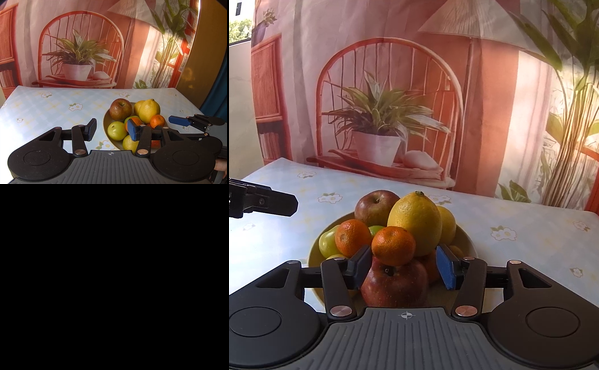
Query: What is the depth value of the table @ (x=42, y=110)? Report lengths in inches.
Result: About 11.0 in
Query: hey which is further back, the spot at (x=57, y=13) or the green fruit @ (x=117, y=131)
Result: The spot at (x=57, y=13)
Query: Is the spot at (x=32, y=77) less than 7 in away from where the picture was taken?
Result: No
